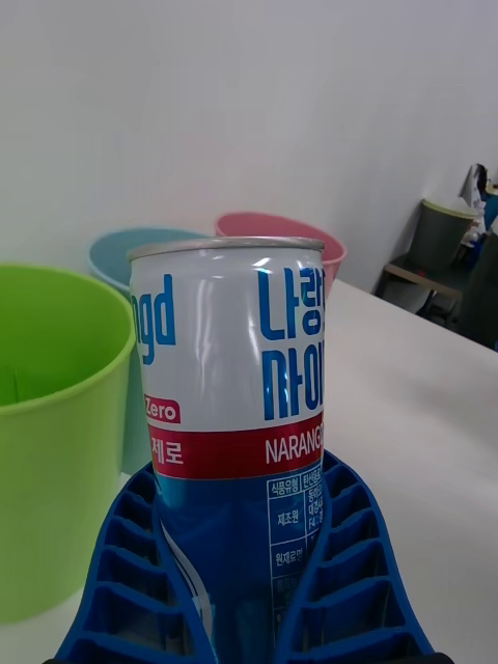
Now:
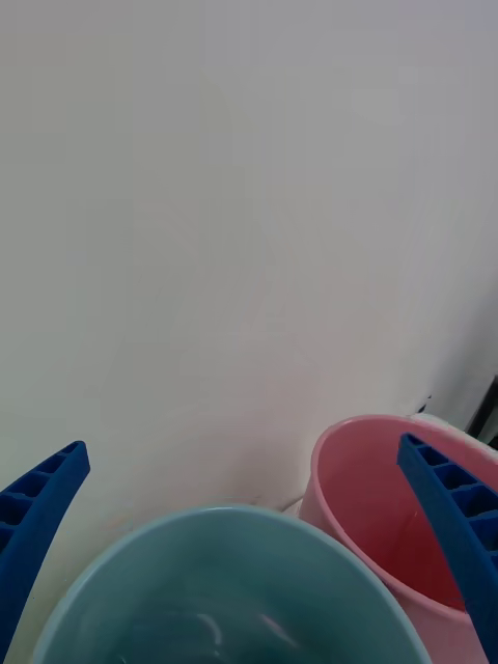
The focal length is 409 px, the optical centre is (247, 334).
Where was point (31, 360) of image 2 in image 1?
[54, 139]
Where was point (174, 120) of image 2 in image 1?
[123, 0]
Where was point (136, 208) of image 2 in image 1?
[105, 53]
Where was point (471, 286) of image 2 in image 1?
[344, 166]
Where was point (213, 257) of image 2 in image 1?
[149, 96]
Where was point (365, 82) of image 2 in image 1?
out of view
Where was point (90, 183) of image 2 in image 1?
[82, 33]
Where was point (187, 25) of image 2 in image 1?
out of view
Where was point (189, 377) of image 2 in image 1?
[139, 179]
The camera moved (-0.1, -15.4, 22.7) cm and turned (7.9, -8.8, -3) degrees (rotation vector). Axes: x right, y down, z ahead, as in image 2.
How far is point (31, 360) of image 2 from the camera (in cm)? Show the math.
In image 1: (54, 139)
Lens distortion: small
With the camera's turn undone = (54, 139) rotated by (-7.9, 8.8, 3) degrees = (142, 206)
Shift in y = 206 - 360 = -154 px
Pixels from centre = 206 - 334 = -128 px
Depth = (focal length * move down - pixels from centre * move ahead) / shift = (409 * (-15.4) - (-128) * 22.7) / (-154) = (-6298.6 - (-2905.6)) / (-154) = -3393 / (-154) = 22.0 cm
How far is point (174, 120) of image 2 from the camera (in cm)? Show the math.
In image 1: (123, 0)
Lens distortion: small
With the camera's turn undone = (123, 0) rotated by (-7.9, 8.8, 3) degrees = (211, 89)
Shift in x = 211 - 174 = 37 px
Pixels from centre = 211 - 247 = -36 px
Depth = (focal length * move right - pixels from centre * move ahead) / shift = (409 * (-0.1) - (-36) * 22.7) / 37 = (-40.9 - (-817.2)) / 37 = 776.3 / 37 = 21.0 cm
